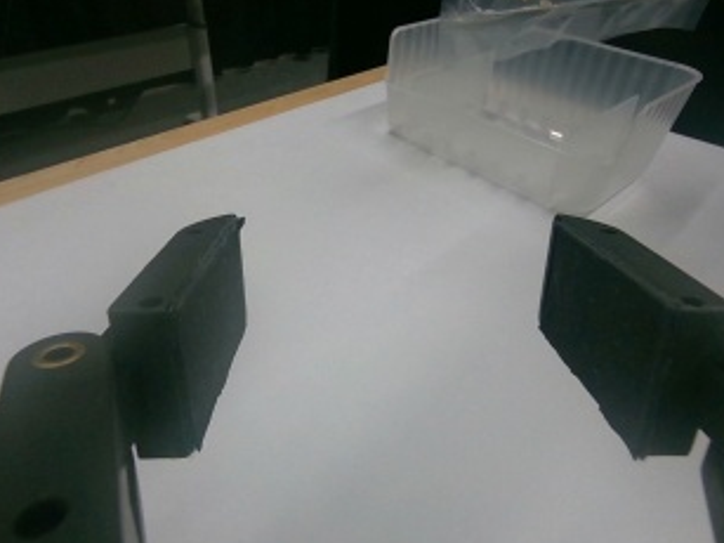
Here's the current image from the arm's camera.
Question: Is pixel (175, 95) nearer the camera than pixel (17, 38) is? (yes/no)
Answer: no

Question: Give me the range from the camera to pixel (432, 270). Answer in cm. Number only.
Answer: 34.4

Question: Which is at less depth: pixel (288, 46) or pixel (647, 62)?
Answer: pixel (647, 62)

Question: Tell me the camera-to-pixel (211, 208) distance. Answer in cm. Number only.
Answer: 38.6

